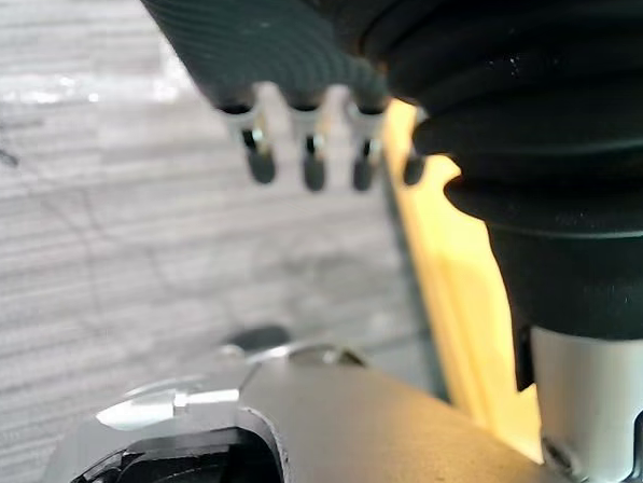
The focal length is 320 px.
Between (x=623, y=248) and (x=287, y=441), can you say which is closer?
(x=623, y=248)

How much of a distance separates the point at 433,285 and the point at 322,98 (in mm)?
388

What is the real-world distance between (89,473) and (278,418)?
68 millimetres

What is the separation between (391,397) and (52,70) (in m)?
0.794

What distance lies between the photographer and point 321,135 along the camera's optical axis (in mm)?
154

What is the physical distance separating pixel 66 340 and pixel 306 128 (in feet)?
1.858

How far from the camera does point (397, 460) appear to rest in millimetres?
95

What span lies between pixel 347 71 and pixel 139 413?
0.134 m

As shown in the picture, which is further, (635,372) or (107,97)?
(107,97)

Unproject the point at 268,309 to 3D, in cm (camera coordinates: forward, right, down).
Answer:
(56.5, -9.3, 12.0)

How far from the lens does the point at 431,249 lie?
450 millimetres

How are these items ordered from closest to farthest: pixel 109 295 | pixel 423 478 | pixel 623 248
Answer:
pixel 623 248
pixel 423 478
pixel 109 295

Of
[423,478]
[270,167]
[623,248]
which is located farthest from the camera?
[270,167]

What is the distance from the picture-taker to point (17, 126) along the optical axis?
0.571 metres

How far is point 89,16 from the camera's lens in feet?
2.097

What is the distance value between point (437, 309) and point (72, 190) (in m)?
0.626

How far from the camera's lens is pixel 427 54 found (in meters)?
0.065

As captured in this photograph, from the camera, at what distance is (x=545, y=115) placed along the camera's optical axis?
5.4cm

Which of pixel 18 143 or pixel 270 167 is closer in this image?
pixel 270 167

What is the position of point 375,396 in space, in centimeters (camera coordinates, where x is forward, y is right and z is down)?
(13.3, 2.2, 6.4)

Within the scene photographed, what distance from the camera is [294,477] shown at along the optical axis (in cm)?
8.9

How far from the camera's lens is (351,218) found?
0.636 meters

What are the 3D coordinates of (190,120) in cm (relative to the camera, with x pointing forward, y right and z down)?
(63.6, -25.3, -23.2)
